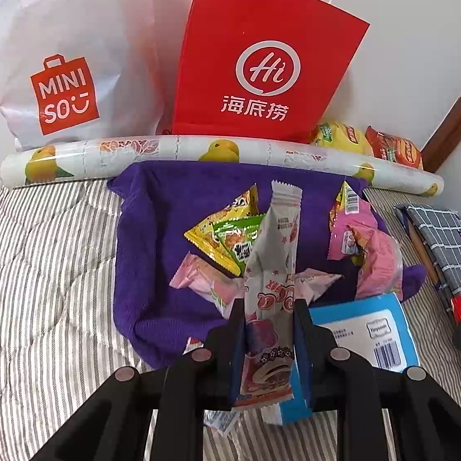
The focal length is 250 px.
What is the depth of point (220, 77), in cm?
26.9
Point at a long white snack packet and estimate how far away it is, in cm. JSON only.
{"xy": [269, 273], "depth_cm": 10.3}
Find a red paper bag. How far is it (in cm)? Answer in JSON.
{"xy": [267, 54], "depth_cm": 25.1}
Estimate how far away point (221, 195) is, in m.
0.32
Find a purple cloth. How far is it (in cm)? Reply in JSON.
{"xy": [166, 197], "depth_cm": 29.0}
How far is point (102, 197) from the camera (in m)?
0.27
